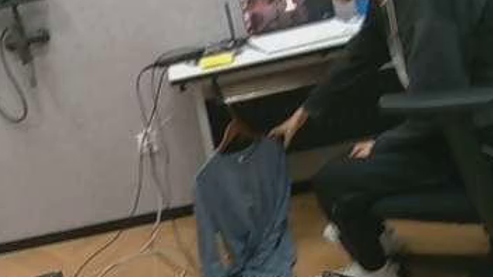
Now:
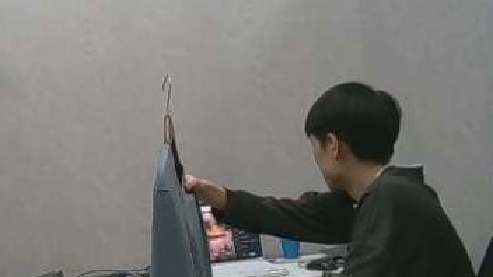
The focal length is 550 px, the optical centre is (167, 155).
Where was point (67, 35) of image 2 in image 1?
out of view
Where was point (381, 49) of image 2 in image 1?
out of view
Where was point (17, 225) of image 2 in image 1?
[92, 17]
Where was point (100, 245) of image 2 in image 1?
[174, 26]
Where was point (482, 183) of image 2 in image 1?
out of view
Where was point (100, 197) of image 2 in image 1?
out of view
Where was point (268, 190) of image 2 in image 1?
out of view
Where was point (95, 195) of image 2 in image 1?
out of view
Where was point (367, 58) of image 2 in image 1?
out of view
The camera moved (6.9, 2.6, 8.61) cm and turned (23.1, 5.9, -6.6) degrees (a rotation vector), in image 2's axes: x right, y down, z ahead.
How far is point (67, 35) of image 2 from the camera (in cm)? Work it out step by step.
Same point in image 1: out of view, so can't triangulate
Depth ≈ 227.7 cm
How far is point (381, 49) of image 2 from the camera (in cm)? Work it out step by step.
Same point in image 1: out of view, so can't triangulate
Depth ≈ 223.9 cm
